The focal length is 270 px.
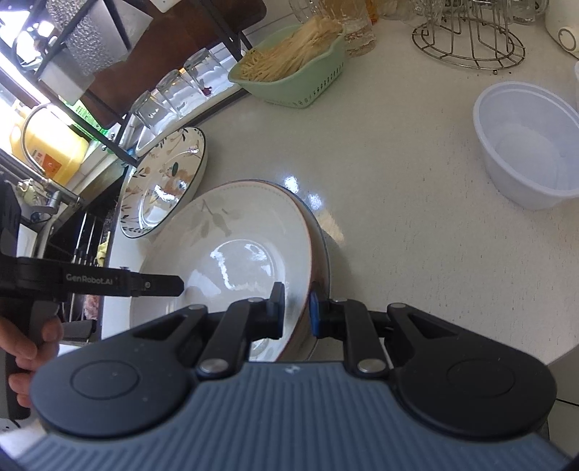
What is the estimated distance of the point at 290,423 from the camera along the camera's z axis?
3.8cm

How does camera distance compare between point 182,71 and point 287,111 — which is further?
point 182,71

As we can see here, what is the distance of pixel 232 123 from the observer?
0.358 meters

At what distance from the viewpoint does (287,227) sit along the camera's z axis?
17.6 cm

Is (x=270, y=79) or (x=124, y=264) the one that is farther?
(x=124, y=264)

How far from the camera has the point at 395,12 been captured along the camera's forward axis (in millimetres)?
312

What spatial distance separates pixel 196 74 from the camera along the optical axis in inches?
14.87

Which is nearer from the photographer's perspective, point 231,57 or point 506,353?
point 506,353

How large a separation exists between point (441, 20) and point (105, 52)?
1.646ft

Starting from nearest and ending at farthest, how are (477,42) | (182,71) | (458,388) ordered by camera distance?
1. (458,388)
2. (477,42)
3. (182,71)

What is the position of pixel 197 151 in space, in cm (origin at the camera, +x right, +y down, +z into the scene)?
(-13.6, -10.0, 35.3)

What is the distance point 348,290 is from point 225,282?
0.094 metres

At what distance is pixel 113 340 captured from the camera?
0.055 m

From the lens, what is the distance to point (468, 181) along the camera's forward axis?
0.182 m

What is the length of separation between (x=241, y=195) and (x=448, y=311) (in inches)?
6.80

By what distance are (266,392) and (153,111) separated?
1.690 ft

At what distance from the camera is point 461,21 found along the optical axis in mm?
260

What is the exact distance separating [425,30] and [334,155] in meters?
0.264

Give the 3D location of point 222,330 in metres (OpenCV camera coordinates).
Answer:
(-0.021, 0.031, 0.071)

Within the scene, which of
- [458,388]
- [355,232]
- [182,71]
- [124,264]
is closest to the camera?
[458,388]

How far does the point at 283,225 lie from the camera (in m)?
0.180

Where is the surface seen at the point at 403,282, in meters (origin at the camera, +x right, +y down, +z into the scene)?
(0.078, 0.042, 0.175)

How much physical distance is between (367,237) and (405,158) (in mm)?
80
